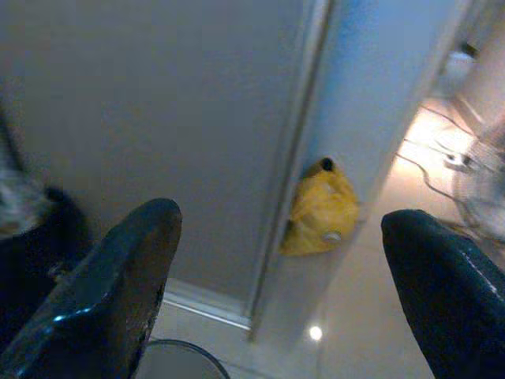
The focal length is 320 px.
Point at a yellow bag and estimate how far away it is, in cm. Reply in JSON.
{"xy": [325, 209], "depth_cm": 95.9}
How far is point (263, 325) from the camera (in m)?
0.869
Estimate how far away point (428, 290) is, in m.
0.077
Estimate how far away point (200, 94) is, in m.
0.517
